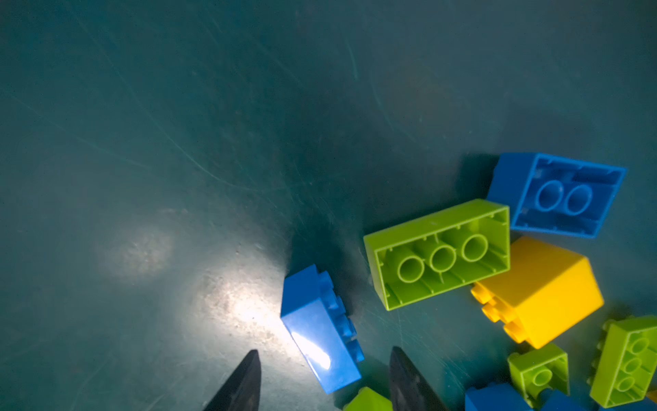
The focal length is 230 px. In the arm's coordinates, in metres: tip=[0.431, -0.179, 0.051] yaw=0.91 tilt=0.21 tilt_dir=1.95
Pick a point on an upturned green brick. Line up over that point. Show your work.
Upturned green brick: pixel (440, 252)
Spot straight below the gripper: (320, 337)
Gap right in the image ≈ 0.062 m
Gap up in the image ≈ 0.029 m
Image right, in the arm's axes = (cos(yaw), sin(yaw)) = (cos(0.91), sin(0.91)) = (0.614, 0.790)
Image up, in the arm's axes = (-sin(yaw), cos(yaw)) = (-0.790, 0.614)
Move = gap right × image right + gap up × image up = 0.062 × (0.614, 0.790) + 0.029 × (-0.790, 0.614) = (0.015, 0.067) m
Goal = tip + move = (0.431, -0.179) + (0.015, 0.067) = (0.446, -0.112) m
Distance to move = √(0.015² + 0.067²) = 0.069 m
Already lined up (within 0.02 m)? 0.069 ≥ 0.02, so no
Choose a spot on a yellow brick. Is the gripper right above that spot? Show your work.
Yellow brick: pixel (548, 291)
Spot straight below the gripper: (320, 337)
Gap right in the image ≈ 0.108 m
Gap up in the image ≈ 0.016 m
Image right, in the arm's axes = (cos(yaw), sin(yaw)) = (cos(0.91), sin(0.91)) = (0.614, 0.790)
Image up, in the arm's axes = (-sin(yaw), cos(yaw)) = (-0.790, 0.614)
Move = gap right × image right + gap up × image up = 0.108 × (0.614, 0.790) + 0.016 × (-0.790, 0.614) = (0.054, 0.095) m
Goal = tip + move = (0.431, -0.179) + (0.054, 0.095) = (0.485, -0.084) m
Distance to move = √(0.054² + 0.095²) = 0.109 m
Lined up (within 0.02 m)? 0.109 ≥ 0.02, so no
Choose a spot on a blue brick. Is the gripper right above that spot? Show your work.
Blue brick: pixel (558, 195)
Spot straight below the gripper: (320, 337)
Gap right in the image ≈ 0.113 m
Gap up in the image ≈ 0.056 m
Image right, in the arm's axes = (cos(yaw), sin(yaw)) = (cos(0.91), sin(0.91)) = (0.614, 0.790)
Image up, in the arm's axes = (-sin(yaw), cos(yaw)) = (-0.790, 0.614)
Move = gap right × image right + gap up × image up = 0.113 × (0.614, 0.790) + 0.056 × (-0.790, 0.614) = (0.025, 0.124) m
Goal = tip + move = (0.431, -0.179) + (0.025, 0.124) = (0.456, -0.055) m
Distance to move = √(0.025² + 0.124²) = 0.126 m
Lined up (within 0.02 m)? 0.126 ≥ 0.02, so no
